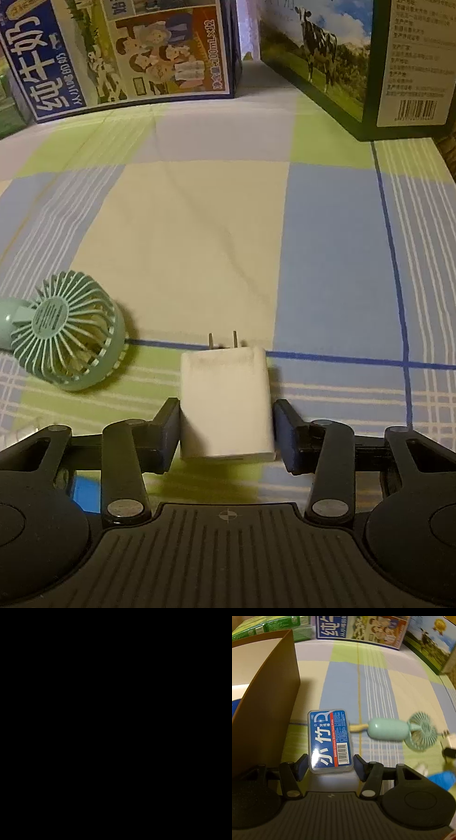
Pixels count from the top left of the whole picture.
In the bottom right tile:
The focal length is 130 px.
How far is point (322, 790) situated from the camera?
161mm

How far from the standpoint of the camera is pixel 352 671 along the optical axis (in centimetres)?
27.2

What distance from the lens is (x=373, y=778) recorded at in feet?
0.26

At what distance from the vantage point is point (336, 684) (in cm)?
24.8

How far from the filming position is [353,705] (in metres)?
0.23

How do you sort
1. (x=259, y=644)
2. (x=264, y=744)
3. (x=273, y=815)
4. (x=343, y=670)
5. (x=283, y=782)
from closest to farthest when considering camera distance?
(x=273, y=815) < (x=283, y=782) < (x=264, y=744) < (x=259, y=644) < (x=343, y=670)

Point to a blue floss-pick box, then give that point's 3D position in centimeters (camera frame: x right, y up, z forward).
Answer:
(330, 740), at (-1.7, -1.5, 15.7)

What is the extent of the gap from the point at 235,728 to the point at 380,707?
0.22 m

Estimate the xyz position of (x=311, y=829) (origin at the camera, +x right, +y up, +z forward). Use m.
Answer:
(-0.011, -0.040, 0.037)

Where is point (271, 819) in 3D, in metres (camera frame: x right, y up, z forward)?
(-0.029, -0.039, 0.037)

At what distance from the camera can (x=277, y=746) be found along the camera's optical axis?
0.15 m

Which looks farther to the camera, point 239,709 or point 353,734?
point 353,734

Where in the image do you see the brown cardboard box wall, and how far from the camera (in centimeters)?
[265, 712], 11.3 centimeters

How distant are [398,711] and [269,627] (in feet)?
1.31

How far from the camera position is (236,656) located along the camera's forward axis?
0.497 ft

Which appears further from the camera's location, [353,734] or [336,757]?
[353,734]

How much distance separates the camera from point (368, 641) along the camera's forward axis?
34.0 centimetres

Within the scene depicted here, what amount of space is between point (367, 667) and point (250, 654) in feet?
0.85

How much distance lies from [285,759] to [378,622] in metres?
0.42
